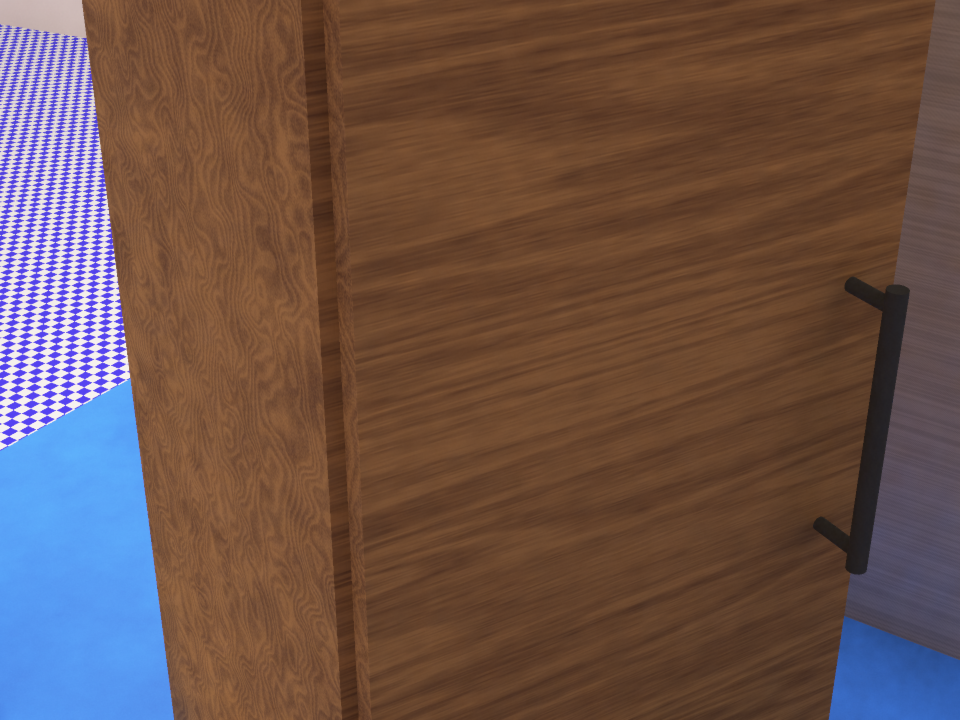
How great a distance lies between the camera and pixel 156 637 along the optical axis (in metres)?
1.117

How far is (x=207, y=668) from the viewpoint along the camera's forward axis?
35.43 inches

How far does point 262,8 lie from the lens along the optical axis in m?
0.568

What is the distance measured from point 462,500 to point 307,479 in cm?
6.8

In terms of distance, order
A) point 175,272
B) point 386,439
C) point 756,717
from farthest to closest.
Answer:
point 756,717 > point 175,272 > point 386,439

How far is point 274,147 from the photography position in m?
0.593

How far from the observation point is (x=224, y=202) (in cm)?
66.2

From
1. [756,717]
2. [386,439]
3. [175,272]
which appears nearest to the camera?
[386,439]

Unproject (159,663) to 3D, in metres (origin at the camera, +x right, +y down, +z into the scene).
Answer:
(-0.231, 0.219, 1.091)

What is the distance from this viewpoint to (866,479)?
74.6cm

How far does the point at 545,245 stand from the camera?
2.036ft

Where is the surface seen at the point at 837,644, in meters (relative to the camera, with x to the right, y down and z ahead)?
(0.201, 0.160, 0.853)

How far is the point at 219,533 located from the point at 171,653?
207mm

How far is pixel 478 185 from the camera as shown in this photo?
1.937 ft

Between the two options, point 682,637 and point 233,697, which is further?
point 233,697

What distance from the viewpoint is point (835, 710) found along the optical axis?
1.049 metres

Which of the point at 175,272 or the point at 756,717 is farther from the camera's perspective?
the point at 756,717

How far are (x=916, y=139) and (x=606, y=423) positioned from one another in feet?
1.268

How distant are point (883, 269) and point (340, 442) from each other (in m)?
0.286

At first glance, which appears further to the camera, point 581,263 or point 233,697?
point 233,697

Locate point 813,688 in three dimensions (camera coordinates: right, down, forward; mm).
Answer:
(189, 186, 859)

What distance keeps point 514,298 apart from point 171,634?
44.4 centimetres

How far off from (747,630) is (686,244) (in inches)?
9.70
